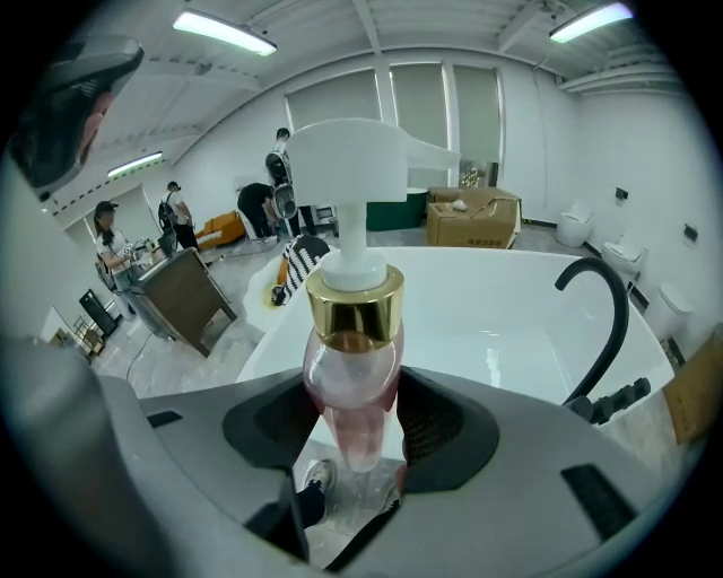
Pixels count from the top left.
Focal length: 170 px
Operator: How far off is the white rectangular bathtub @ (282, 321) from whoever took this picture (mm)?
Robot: 492
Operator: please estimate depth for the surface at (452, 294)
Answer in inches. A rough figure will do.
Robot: 24
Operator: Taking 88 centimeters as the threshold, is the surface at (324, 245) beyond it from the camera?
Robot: Yes.
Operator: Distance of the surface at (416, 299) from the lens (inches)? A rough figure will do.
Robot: 24
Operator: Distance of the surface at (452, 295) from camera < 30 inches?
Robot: Yes.
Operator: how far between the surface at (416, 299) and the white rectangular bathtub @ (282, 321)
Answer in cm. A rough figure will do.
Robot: 46
